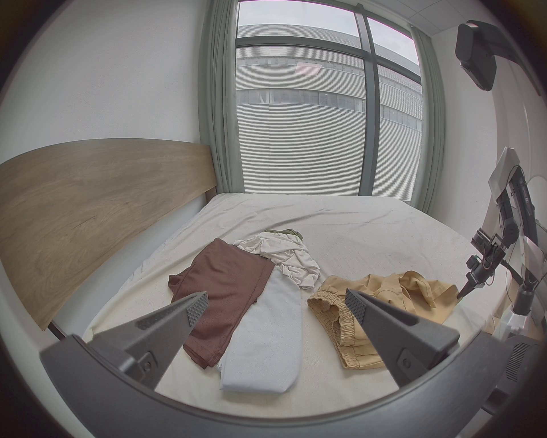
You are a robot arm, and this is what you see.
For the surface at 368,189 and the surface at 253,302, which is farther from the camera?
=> the surface at 368,189
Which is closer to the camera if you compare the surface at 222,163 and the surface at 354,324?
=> the surface at 354,324
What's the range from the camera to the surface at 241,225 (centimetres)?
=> 77.2 cm
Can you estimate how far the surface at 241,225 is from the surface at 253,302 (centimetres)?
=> 48.0 cm
